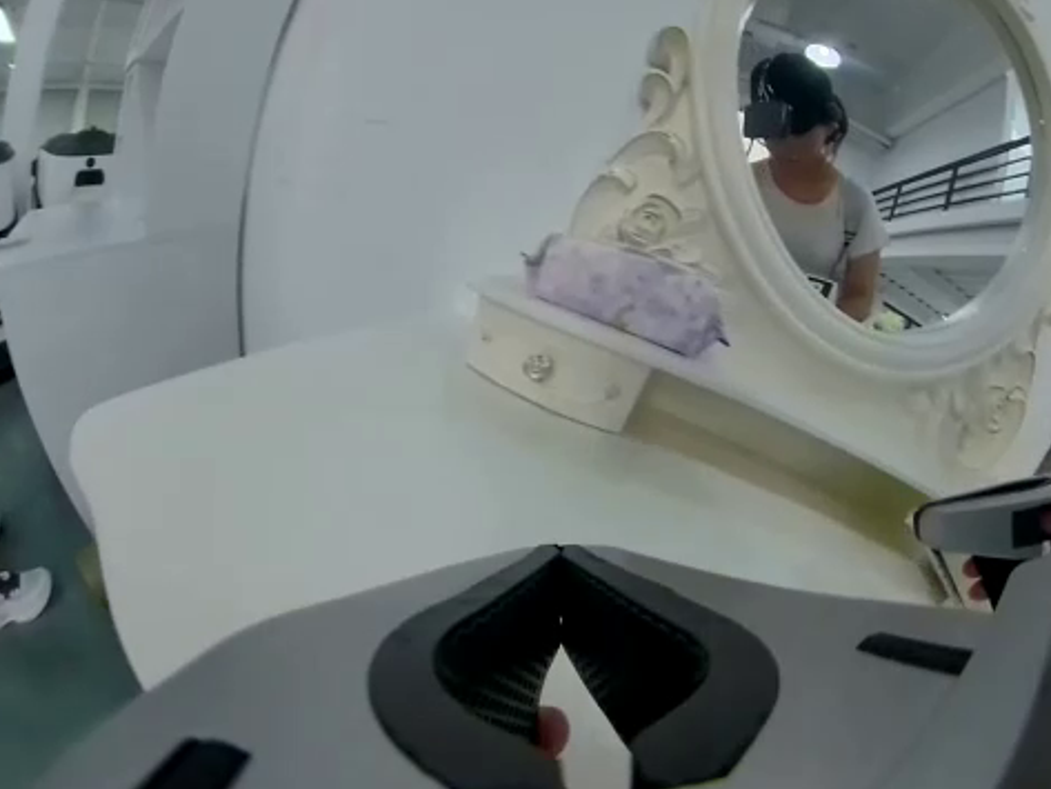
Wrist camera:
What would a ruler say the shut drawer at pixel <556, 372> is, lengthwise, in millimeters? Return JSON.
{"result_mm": 161}

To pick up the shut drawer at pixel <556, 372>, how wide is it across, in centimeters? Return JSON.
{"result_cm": 7.0}

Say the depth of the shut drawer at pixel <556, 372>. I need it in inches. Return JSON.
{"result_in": 11.3}

